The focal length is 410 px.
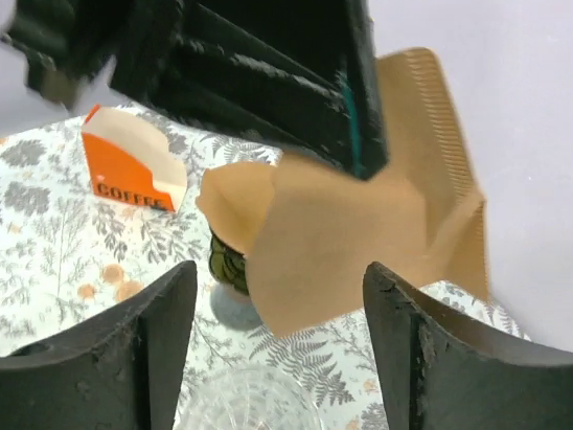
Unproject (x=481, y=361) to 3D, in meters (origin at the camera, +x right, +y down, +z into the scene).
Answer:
(0.030, 0.023, 0.063)

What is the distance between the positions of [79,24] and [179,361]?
0.10 metres

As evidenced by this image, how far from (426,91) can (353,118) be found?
0.02 metres

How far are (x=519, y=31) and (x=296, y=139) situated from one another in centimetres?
49.3

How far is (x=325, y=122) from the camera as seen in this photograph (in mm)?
125

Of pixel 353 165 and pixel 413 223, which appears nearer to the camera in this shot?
pixel 353 165

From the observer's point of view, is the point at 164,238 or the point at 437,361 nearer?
the point at 437,361

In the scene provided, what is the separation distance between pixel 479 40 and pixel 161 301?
1.849 ft

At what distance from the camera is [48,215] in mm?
585

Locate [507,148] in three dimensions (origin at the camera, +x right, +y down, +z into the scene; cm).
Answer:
(30.0, -9.1, 55.6)

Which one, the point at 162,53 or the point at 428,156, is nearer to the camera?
the point at 162,53

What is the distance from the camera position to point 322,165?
0.461ft

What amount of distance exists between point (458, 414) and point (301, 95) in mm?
88

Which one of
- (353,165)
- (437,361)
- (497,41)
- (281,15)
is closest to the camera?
(437,361)

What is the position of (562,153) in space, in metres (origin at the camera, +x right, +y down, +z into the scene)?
(0.341, -0.076, 0.505)

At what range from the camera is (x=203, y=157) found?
0.71 m

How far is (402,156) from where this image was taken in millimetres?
141

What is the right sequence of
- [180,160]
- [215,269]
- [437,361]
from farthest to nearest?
[180,160] > [215,269] > [437,361]

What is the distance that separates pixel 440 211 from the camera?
15.2 centimetres

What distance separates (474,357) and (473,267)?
107 millimetres

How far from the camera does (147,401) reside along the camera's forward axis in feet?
0.31

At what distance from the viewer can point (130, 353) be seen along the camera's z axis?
84 millimetres

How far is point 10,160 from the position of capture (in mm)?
625
